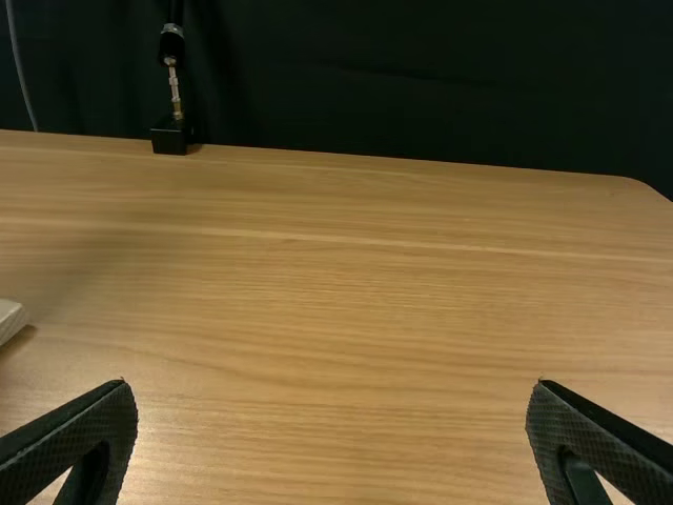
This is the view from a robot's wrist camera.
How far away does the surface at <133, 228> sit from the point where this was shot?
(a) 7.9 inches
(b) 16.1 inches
(b) 16.1 inches
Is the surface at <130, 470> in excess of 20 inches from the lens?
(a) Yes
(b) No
(b) No
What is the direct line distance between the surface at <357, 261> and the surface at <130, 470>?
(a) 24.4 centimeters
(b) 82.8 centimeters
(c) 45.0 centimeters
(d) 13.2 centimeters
(a) 24.4 centimeters
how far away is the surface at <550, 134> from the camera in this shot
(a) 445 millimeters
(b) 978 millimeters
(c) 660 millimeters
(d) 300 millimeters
(c) 660 millimeters
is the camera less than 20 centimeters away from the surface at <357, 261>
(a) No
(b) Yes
(a) No
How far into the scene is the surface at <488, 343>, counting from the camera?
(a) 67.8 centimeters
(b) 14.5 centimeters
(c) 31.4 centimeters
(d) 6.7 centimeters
(c) 31.4 centimeters
